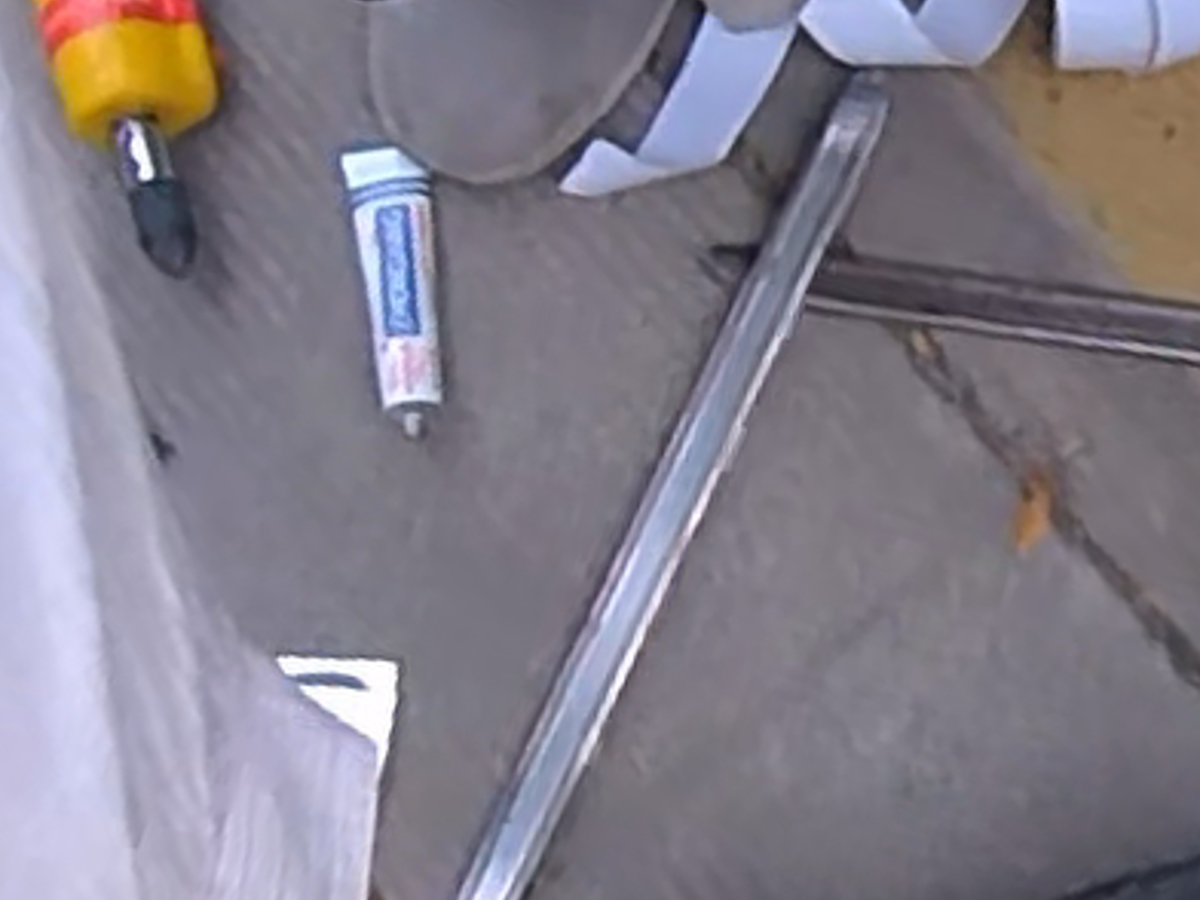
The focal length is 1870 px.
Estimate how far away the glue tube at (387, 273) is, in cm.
57.4
